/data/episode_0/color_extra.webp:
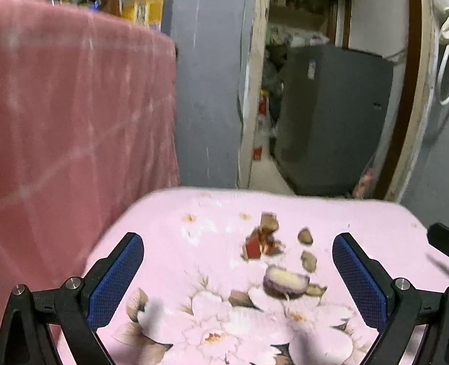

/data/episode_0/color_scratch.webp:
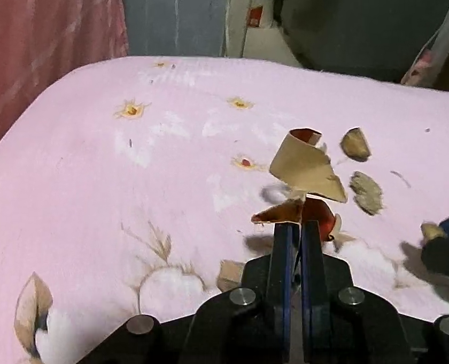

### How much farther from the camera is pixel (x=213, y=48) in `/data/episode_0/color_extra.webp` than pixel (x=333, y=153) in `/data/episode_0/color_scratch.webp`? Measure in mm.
362

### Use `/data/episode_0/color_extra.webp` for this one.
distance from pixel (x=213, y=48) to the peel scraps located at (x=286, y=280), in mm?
600

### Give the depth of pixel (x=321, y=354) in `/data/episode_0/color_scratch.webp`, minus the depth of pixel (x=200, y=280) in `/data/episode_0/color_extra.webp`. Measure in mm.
-122

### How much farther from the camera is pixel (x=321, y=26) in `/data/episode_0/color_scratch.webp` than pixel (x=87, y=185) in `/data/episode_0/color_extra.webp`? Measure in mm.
803

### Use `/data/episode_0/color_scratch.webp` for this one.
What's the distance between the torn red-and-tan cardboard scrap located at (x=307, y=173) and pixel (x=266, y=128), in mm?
69

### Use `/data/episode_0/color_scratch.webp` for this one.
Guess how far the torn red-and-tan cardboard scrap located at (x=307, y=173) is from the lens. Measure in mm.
133

